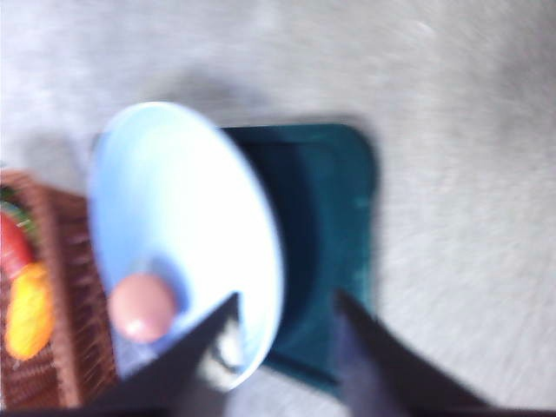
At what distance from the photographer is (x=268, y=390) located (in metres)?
0.278

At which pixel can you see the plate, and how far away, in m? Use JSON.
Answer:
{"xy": [174, 190], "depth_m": 0.282}

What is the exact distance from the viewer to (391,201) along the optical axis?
0.197 m

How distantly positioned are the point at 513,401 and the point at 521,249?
0.238ft

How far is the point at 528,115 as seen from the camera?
0.512 feet

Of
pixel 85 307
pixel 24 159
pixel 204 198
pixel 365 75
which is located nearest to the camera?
pixel 365 75

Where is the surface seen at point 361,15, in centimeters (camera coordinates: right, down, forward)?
(3.6, -9.2, 18.9)

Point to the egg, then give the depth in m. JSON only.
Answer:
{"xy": [142, 306], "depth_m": 0.280}

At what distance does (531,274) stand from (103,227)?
300 mm

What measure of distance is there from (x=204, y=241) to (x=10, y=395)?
36.7cm

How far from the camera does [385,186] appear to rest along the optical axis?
0.648 feet

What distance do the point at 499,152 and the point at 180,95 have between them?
0.672 ft

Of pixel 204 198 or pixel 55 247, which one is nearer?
pixel 204 198

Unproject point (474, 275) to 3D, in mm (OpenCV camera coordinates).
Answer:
(86, 31, 180)

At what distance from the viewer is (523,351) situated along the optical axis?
6.82 inches

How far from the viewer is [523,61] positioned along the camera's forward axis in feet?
0.504

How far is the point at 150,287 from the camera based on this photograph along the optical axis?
287 millimetres

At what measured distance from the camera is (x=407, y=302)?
0.202m

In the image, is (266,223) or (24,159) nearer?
(266,223)
